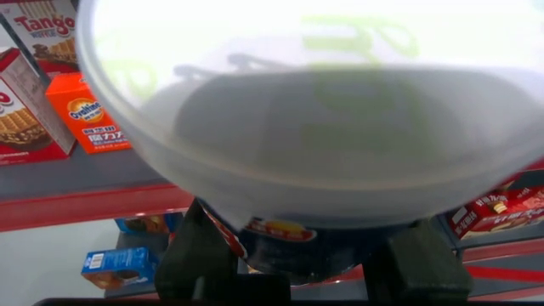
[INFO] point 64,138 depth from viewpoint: 36.4 cm
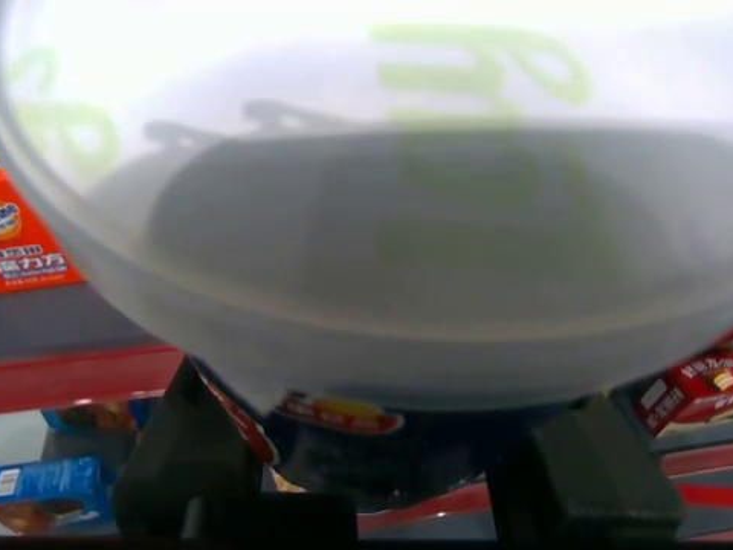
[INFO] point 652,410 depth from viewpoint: 76.0 cm
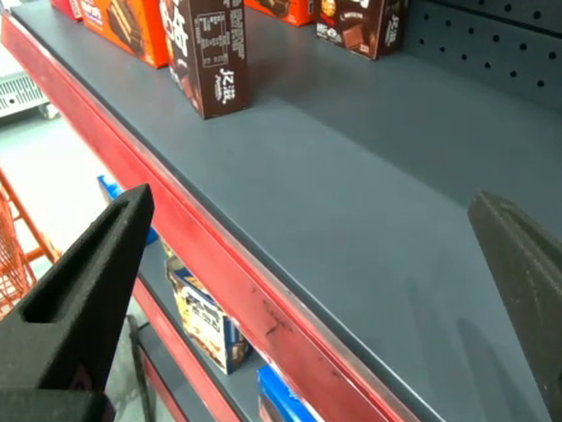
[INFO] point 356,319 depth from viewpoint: 23.4 cm
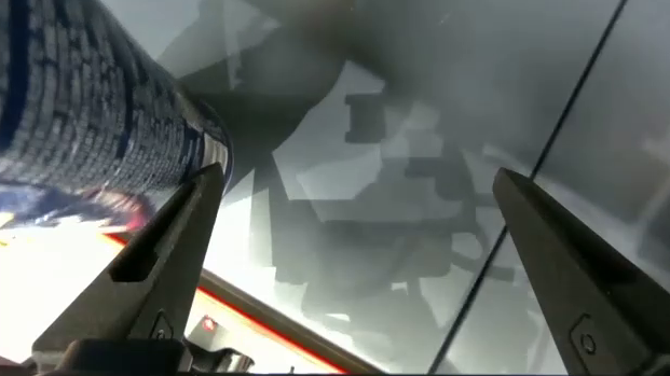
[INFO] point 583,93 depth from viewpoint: 20.9 cm
